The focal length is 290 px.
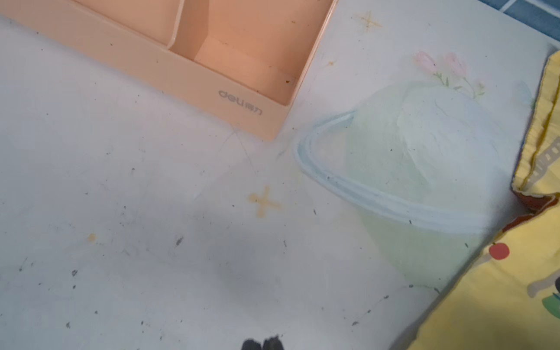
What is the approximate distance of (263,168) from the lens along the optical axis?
22.3 cm

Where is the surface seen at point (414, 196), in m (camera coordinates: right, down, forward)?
(0.112, 0.017, 0.255)

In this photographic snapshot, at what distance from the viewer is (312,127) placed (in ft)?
0.82

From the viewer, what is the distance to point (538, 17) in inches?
15.66

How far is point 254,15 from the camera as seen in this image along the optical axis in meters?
0.21

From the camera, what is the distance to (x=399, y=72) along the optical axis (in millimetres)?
306

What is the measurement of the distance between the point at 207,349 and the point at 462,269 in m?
0.20

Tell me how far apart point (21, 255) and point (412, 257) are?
265 mm

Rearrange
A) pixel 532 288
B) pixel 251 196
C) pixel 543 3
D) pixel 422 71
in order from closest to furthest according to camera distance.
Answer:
1. pixel 251 196
2. pixel 532 288
3. pixel 422 71
4. pixel 543 3

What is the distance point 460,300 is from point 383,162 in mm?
114

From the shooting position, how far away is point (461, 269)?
0.24m

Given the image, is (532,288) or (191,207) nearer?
(191,207)

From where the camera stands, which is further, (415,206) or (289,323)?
(415,206)

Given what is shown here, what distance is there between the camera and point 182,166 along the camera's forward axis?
0.20m

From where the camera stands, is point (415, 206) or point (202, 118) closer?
point (202, 118)

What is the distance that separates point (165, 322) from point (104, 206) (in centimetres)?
7.9

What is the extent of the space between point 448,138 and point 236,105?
0.21 meters

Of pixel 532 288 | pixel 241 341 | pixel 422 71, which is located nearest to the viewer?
pixel 241 341

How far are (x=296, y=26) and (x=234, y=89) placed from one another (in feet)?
0.21

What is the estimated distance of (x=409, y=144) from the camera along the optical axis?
274 mm

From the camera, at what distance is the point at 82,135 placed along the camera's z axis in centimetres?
19.1

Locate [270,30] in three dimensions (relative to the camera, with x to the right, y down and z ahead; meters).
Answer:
(-0.008, -0.100, 0.215)

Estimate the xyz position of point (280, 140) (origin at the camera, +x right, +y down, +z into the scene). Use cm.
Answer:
(-0.1, -2.6, 23.6)
